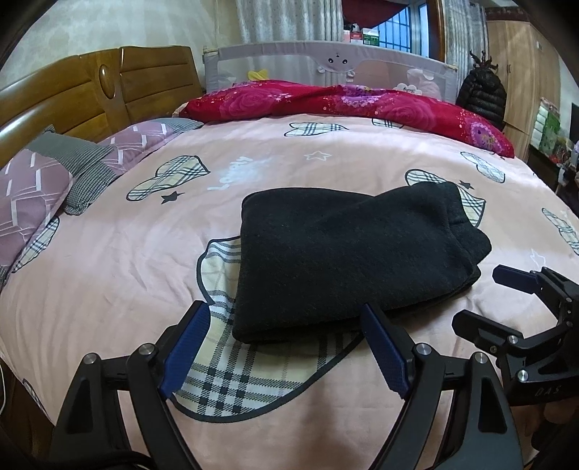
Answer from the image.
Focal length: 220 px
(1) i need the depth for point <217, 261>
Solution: 9.1in
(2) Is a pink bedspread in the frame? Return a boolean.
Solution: true
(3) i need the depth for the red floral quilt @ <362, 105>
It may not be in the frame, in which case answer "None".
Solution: 27.8in
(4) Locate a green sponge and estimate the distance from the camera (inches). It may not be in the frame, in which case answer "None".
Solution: None
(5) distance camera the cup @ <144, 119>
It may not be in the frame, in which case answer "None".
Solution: None
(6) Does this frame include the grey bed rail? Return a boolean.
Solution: true
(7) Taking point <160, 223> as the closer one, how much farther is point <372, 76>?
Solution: 36.0in
